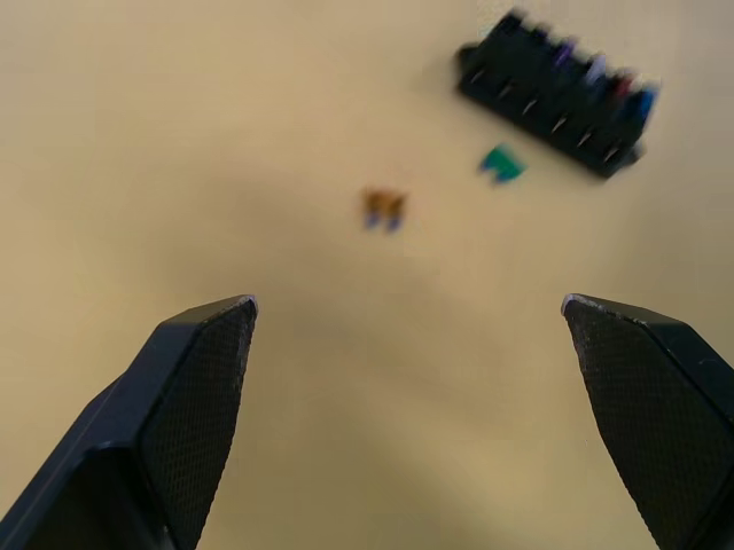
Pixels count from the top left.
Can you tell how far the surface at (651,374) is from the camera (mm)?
71 mm
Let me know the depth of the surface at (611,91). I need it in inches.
8.5 in
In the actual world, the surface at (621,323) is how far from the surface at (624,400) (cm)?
1.4 cm
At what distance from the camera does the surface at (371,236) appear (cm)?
18.8 cm
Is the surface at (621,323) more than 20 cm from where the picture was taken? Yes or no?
no
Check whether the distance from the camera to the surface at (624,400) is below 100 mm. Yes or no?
yes
